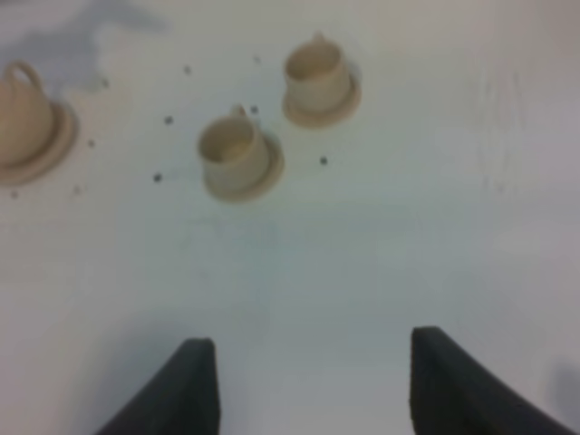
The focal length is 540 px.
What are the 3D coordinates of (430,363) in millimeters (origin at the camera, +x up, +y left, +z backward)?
(-26, -26, -102)

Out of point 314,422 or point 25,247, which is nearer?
point 314,422

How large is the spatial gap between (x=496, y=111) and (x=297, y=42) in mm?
212

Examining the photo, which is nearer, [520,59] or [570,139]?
[570,139]

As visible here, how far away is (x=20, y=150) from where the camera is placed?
522 mm

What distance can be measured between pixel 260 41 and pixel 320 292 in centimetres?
29.8

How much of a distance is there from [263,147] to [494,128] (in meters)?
0.18

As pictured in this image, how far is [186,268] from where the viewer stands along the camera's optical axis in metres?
0.43

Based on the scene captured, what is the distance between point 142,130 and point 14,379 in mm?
248

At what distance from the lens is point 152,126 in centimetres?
53.2

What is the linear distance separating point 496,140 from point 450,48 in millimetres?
113

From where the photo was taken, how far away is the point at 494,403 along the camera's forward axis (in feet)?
0.28

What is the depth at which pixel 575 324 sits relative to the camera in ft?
1.07

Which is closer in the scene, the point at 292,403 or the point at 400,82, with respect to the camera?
the point at 292,403

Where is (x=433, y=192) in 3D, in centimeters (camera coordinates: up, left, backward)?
(2.1, -10.8, -40.5)

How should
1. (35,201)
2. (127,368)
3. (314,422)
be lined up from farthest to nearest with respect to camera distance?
(35,201) → (127,368) → (314,422)

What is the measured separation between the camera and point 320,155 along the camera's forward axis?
45.5 centimetres

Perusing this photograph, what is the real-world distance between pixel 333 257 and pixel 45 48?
1.578ft

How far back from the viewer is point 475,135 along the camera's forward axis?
424 mm

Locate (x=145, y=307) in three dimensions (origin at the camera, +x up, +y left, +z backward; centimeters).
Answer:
(-6.6, 10.8, -41.7)

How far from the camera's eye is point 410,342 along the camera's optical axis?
13.68 inches

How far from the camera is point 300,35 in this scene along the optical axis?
54.9cm

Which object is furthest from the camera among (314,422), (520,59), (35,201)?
(35,201)
